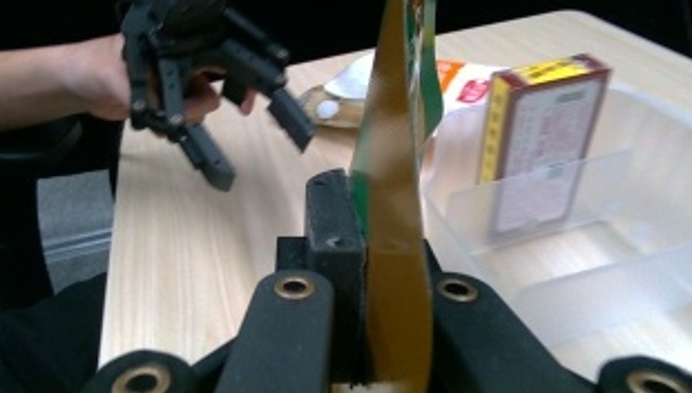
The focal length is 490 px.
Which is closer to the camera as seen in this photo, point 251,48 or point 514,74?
point 514,74

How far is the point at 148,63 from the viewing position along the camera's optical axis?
0.930 feet

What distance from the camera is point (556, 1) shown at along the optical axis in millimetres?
1188

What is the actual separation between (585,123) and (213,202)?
278 millimetres

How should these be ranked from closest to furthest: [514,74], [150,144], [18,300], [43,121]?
[514,74] < [43,121] < [150,144] < [18,300]

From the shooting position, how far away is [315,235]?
82 mm

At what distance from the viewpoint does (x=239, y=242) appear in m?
0.364

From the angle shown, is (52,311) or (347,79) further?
(347,79)

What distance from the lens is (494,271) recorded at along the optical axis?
0.334 meters

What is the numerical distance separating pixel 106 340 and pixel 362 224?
281mm

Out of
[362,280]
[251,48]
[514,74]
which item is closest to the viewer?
[362,280]

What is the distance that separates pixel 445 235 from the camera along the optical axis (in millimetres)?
297

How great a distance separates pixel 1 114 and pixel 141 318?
216 mm

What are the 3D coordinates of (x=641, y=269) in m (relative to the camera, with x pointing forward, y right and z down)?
(0.259, 0.147, 0.036)

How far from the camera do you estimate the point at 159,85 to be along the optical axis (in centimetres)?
28.1

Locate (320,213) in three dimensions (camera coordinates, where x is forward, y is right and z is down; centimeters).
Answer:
(8.9, -0.5, 0.3)

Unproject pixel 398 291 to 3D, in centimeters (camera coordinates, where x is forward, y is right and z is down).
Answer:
(6.9, 0.7, 1.3)

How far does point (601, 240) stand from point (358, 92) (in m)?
0.240

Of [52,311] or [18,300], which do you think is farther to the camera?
[18,300]

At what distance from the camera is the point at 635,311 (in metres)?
0.291

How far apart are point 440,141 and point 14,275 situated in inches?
18.78

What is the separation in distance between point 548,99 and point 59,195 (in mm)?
1490

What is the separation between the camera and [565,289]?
249 mm
